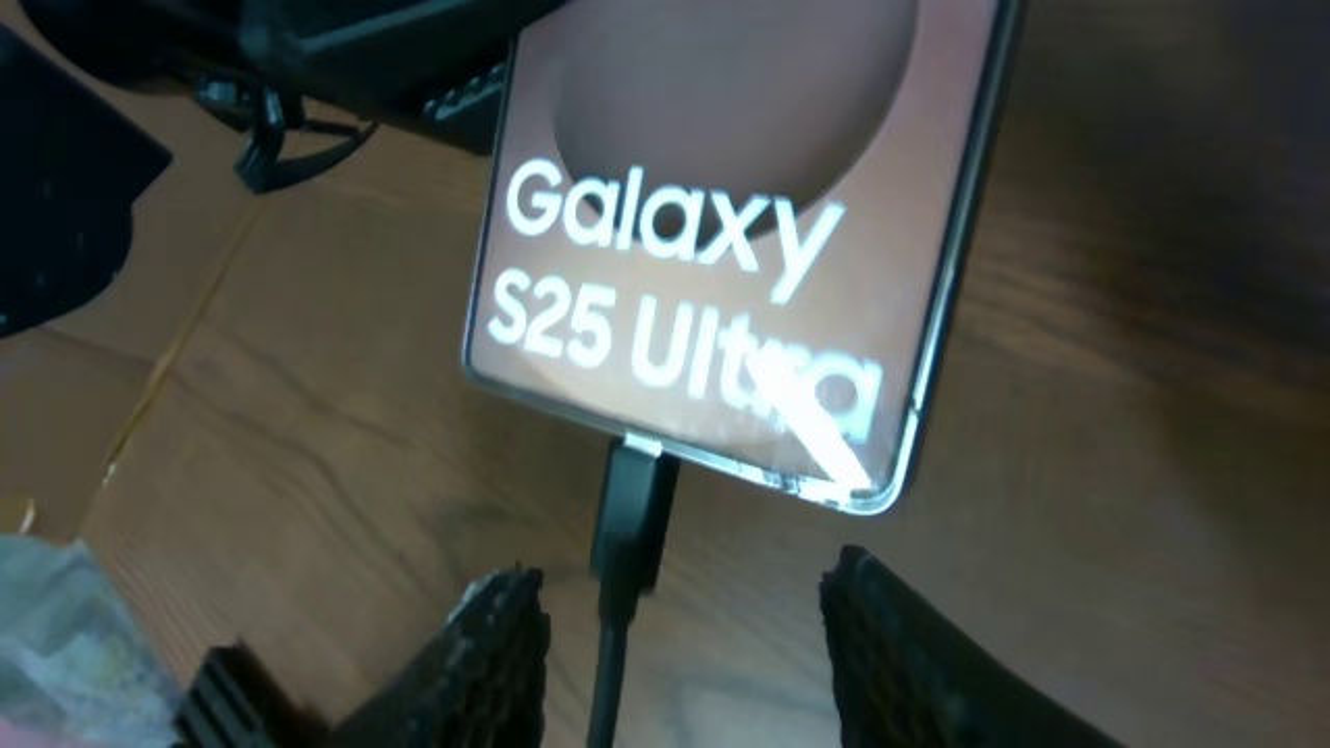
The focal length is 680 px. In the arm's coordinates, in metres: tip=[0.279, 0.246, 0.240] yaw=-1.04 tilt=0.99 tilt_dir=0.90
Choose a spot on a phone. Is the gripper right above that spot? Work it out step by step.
Phone: at (745, 138)
Going straight down, the gripper lands at: (930, 679)
Gap right in the picture ≈ 0.026 m (measured parallel to the ground, though from here the point appears left of the landing spot)
Gap up in the picture ≈ 0.057 m
Picture right, in the arm's axes = (cos(yaw), sin(yaw)) = (cos(-1.04), sin(-1.04)) = (0.506, -0.862)
Picture up, in the arm's axes = (-sin(yaw), cos(yaw)) = (0.862, 0.506)
Move = gap right × picture right + gap up × picture up = 0.026 × (0.506, -0.862) + 0.057 × (0.862, 0.506) = (0.062, 0.006) m
New position = tip + move = (0.279, 0.246) + (0.062, 0.006) = (0.341, 0.252) m
Distance to move = √(0.062² + 0.006²) = 0.062 m
Lined up (within 0.02 m)? 0.062 ≥ 0.02, so no
